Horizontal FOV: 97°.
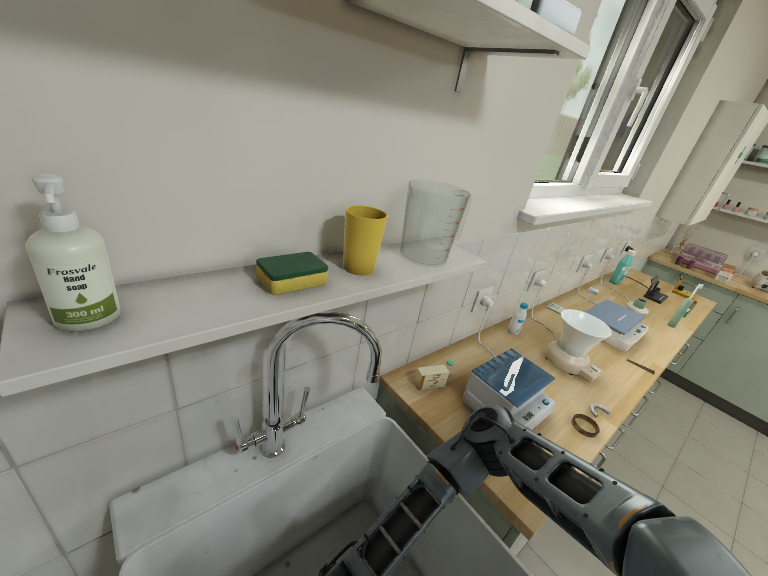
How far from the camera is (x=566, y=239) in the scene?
140.4 cm

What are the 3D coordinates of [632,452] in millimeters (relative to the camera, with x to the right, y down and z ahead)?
(1463, 968, 2013)

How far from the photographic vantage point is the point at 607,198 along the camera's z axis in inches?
61.75

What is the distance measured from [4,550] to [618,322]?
176.5cm

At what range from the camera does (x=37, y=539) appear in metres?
0.562

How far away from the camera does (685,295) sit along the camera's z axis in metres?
1.941

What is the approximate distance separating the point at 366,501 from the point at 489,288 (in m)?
0.753

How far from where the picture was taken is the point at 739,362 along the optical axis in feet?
7.682

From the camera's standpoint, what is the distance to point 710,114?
73.26 inches

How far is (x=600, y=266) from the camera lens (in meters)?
1.919

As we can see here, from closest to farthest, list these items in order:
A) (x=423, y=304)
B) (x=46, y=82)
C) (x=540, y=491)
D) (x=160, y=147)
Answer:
(x=46, y=82) < (x=160, y=147) < (x=540, y=491) < (x=423, y=304)

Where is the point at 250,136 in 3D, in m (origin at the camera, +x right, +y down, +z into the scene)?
(-0.186, -0.211, 0.477)

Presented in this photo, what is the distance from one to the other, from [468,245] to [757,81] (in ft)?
8.976

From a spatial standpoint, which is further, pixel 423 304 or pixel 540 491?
pixel 423 304

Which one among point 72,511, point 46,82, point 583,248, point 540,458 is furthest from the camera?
point 583,248

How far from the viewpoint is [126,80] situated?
0.373 m

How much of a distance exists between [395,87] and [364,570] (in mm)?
784

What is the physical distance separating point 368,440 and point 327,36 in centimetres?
83.6

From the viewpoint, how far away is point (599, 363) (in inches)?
48.50

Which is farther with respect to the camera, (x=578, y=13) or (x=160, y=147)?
(x=578, y=13)

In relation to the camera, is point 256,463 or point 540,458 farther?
point 256,463

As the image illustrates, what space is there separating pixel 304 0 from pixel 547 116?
713 millimetres

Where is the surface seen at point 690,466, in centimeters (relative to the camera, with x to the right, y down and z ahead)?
(178.7, 104.1, 199.3)
